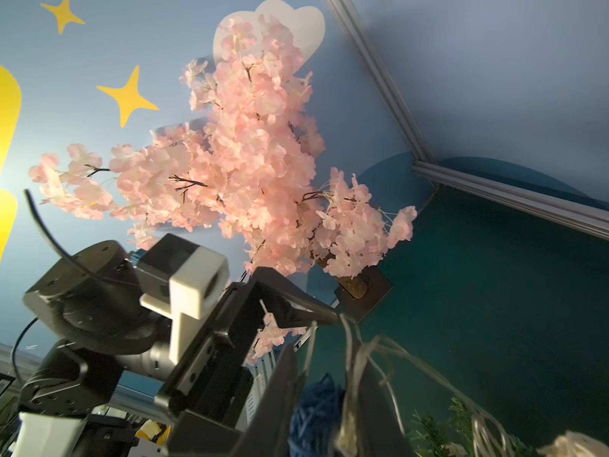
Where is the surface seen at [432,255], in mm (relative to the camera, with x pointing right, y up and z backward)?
(332, -64, -652)

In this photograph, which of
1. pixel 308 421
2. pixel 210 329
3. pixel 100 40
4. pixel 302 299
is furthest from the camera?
pixel 100 40

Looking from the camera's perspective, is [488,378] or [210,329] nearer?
[210,329]

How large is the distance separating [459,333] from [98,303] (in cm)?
57.7

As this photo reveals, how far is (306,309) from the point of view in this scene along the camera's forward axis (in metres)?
0.242

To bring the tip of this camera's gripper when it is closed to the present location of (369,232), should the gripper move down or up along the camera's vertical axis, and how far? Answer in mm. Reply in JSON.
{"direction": "up", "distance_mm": 41}

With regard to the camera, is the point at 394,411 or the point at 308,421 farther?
the point at 394,411

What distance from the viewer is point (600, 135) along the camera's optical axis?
33.8 centimetres

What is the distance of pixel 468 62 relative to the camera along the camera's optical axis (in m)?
0.412

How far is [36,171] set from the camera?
0.304 m

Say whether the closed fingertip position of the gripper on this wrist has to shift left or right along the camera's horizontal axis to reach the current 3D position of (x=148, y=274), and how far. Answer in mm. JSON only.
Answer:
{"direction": "left", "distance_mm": 98}

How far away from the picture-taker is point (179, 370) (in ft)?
0.592

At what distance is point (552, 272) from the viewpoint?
0.460 meters

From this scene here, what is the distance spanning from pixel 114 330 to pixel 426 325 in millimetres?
562

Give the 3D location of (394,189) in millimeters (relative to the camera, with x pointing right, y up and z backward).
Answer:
(264, 109, -737)

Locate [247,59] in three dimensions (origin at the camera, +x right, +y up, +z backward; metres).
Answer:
(-0.077, 0.215, -0.342)

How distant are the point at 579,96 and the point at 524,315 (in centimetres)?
34.0

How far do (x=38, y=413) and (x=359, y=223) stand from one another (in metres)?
0.382

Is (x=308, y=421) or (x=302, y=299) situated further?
(x=302, y=299)

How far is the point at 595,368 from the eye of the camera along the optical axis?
1.196 ft

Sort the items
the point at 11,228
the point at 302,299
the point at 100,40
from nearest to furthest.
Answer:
the point at 302,299
the point at 100,40
the point at 11,228

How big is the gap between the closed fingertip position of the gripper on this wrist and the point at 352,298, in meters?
0.669

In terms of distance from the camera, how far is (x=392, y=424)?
2.44 inches

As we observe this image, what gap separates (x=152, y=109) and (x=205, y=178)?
188 mm

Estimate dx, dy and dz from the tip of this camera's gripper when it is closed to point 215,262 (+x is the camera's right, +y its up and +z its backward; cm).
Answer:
(-6.1, 2.6, -7.1)

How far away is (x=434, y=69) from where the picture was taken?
1.563ft
